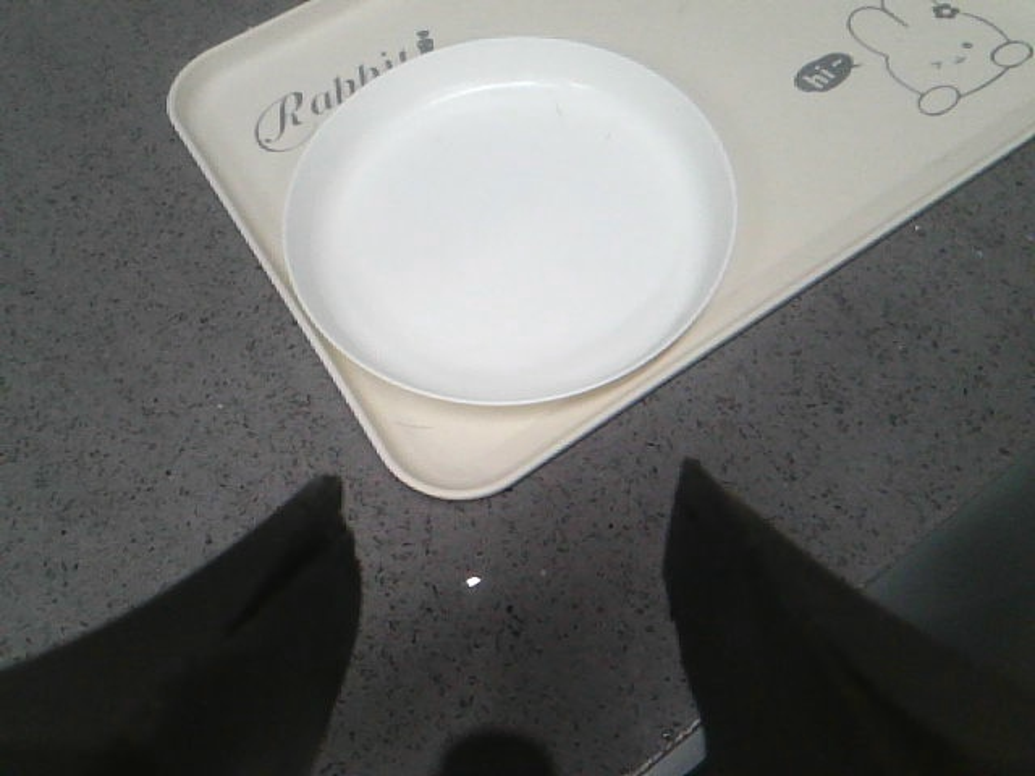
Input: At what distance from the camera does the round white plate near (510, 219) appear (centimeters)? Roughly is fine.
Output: 34 centimeters
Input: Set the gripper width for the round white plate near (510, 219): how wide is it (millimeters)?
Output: 181 millimeters
